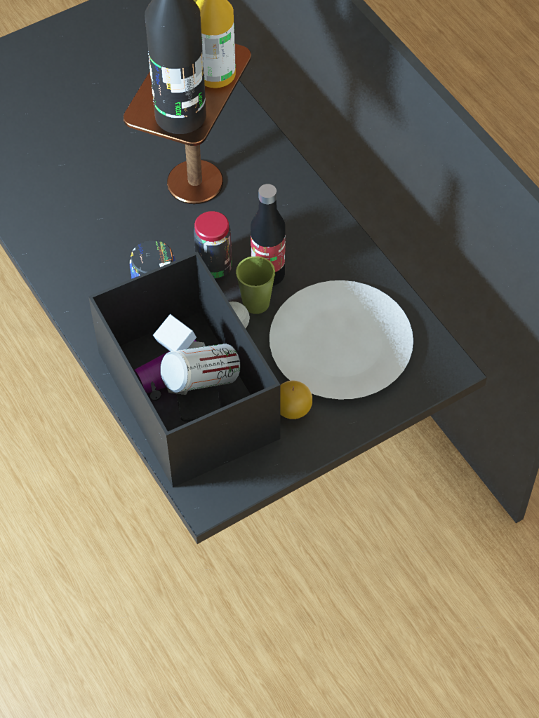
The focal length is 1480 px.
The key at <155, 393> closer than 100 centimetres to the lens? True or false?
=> False.
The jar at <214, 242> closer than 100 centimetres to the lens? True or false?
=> False.
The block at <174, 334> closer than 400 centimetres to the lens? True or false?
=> True.
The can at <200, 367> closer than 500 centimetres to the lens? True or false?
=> True.
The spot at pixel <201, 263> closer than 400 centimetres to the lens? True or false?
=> True.
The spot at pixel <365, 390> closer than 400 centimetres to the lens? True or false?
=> True.
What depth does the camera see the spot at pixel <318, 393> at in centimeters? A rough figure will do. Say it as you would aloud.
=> Two hundred fifty-two centimetres.
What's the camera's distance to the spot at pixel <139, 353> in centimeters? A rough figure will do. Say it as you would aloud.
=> Two hundred fifty-nine centimetres.
